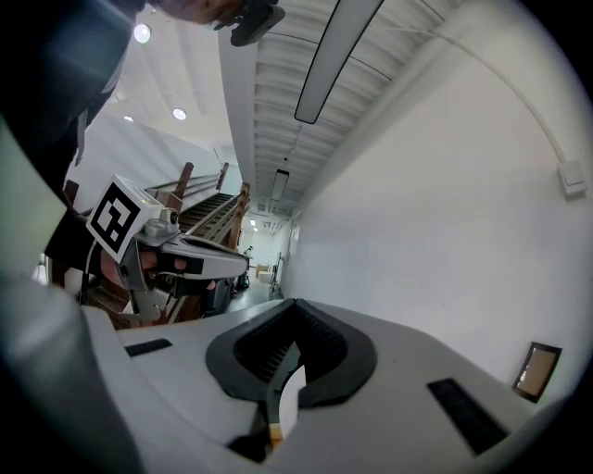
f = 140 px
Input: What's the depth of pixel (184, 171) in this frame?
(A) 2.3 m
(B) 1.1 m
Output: A
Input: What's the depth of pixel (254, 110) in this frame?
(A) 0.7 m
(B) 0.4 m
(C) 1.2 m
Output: C
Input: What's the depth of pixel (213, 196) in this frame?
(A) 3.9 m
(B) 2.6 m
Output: A
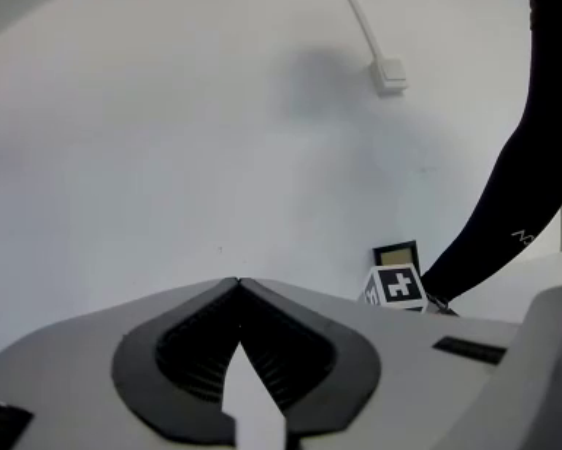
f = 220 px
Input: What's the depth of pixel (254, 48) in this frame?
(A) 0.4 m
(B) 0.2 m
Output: A
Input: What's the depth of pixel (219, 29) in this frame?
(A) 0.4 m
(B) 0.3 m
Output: A
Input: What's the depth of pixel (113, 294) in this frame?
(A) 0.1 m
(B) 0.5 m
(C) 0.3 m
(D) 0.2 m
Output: B
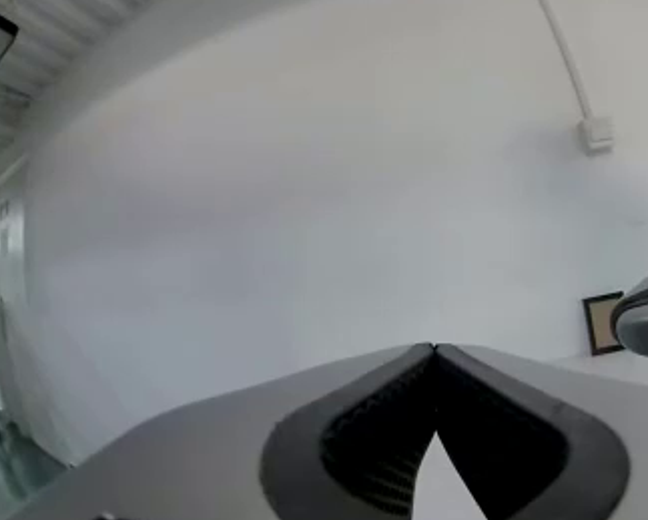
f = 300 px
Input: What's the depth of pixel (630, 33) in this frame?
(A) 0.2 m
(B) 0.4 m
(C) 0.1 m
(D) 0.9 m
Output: B
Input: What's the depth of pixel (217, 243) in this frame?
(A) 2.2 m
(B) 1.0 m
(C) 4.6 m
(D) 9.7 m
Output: B
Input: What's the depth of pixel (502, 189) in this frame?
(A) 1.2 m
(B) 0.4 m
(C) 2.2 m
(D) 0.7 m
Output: D
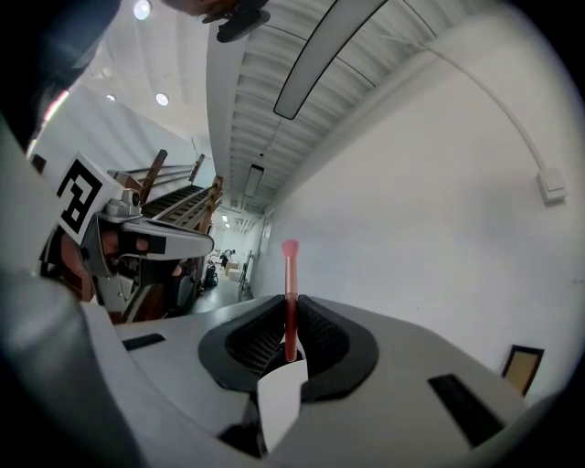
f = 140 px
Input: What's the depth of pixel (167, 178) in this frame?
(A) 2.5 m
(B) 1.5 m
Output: A
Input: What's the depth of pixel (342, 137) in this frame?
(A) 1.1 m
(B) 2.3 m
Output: A
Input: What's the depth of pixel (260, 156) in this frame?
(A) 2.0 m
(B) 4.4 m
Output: A
